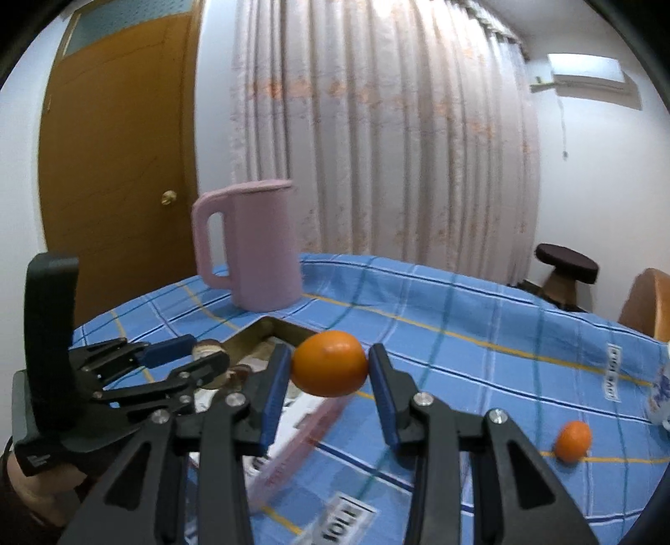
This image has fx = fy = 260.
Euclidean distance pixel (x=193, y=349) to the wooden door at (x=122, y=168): 0.974 meters.
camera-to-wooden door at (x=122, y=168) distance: 0.671 meters.
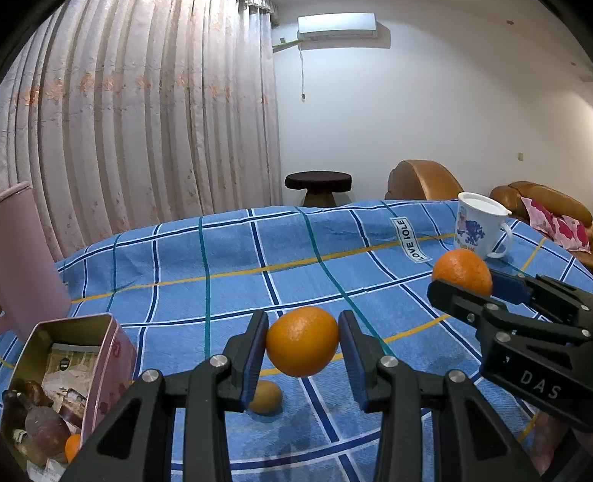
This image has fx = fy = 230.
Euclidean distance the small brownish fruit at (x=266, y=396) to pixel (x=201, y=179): 1.459 meters.
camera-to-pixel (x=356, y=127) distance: 2.227 meters.
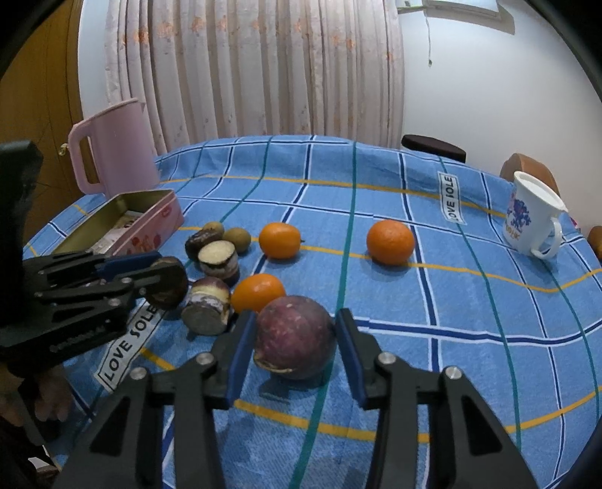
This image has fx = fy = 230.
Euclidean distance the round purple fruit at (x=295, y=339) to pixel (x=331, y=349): 0.023 meters.
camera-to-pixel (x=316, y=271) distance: 0.204 meters.
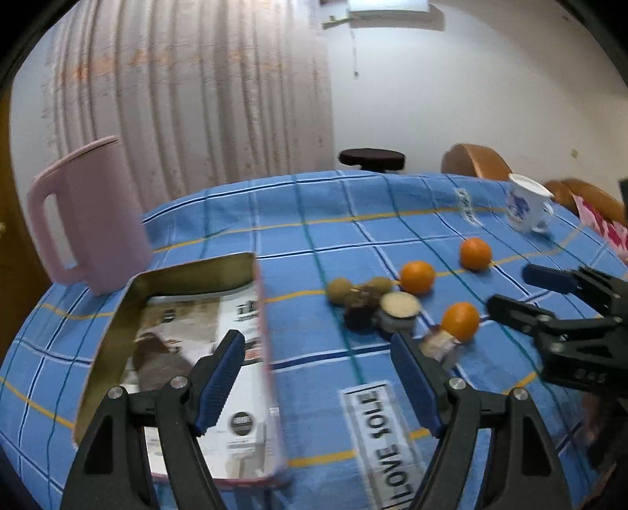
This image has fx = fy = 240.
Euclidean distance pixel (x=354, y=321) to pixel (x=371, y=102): 2.595 meters.
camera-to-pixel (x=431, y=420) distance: 0.062 meters.
